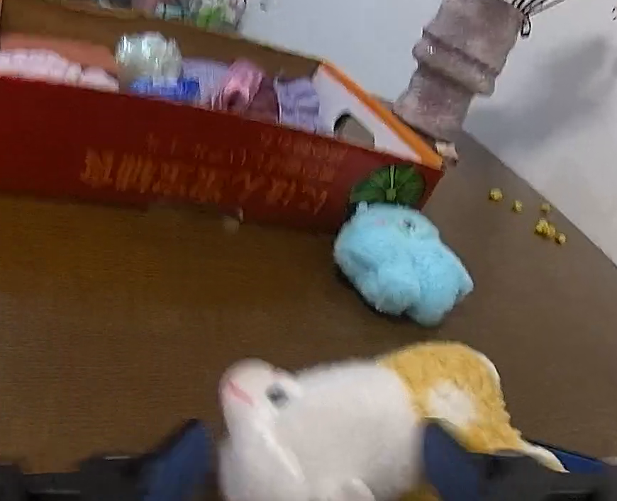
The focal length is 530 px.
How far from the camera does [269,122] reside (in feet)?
0.95

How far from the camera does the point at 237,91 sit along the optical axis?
35.3cm

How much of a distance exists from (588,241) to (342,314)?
0.60 metres

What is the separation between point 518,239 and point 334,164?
0.32 m

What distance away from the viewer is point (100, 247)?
10.02 inches

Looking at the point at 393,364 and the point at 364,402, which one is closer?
the point at 364,402

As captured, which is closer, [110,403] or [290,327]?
[110,403]

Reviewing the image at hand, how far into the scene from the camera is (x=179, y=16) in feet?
6.85

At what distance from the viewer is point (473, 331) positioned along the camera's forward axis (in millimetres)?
343

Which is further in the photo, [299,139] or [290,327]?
[299,139]

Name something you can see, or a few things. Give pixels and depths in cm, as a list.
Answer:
- white plush [319,451]: 14.9 cm

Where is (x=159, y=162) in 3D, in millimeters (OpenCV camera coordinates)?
(-81, -49, 281)

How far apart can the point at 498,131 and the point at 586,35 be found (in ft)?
0.83

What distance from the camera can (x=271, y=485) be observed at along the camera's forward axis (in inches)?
5.62

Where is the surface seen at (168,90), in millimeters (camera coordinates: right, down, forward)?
(-107, -125, 386)

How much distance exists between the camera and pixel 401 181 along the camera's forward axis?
35.9 cm

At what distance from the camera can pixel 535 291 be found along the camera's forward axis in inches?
17.92

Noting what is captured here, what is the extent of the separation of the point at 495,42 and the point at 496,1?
6.3 cm
